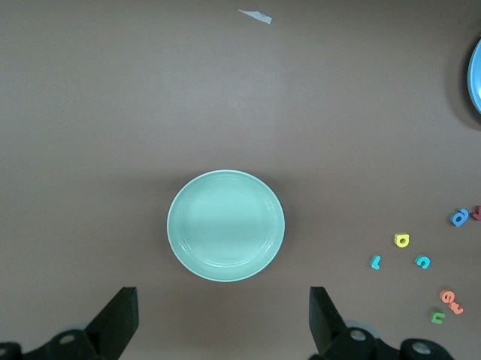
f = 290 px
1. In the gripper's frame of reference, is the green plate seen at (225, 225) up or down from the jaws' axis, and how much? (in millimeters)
down: 42 millimeters
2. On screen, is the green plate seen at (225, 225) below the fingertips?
no
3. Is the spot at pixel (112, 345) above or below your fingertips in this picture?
below
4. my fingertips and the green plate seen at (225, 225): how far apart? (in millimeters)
349 millimeters
